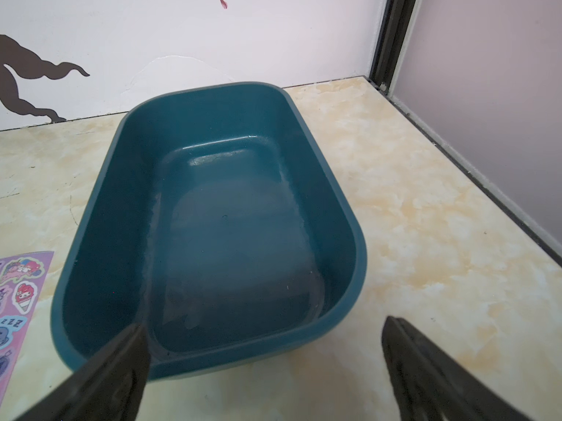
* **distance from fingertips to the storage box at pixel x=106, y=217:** 14cm
